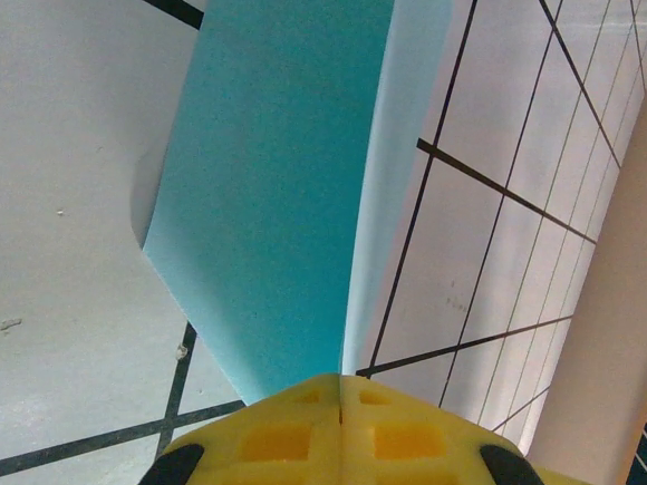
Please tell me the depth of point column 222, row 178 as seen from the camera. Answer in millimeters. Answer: 106
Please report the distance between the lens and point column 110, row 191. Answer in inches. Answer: 3.6
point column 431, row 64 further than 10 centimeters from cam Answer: yes
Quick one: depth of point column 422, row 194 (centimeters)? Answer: 18.9
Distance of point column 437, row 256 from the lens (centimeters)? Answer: 21.7
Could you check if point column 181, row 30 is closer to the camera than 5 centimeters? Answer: no
